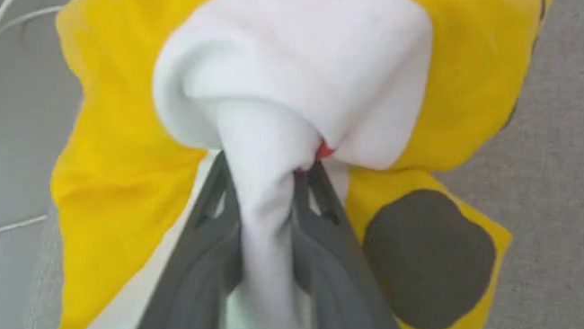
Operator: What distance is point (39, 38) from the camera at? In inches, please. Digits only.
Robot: 23.7
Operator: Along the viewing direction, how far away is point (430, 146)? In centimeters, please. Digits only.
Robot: 10.8
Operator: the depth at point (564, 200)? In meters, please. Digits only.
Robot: 0.176
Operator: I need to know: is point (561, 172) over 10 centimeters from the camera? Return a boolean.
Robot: True
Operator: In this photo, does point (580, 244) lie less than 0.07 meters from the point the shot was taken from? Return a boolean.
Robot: False
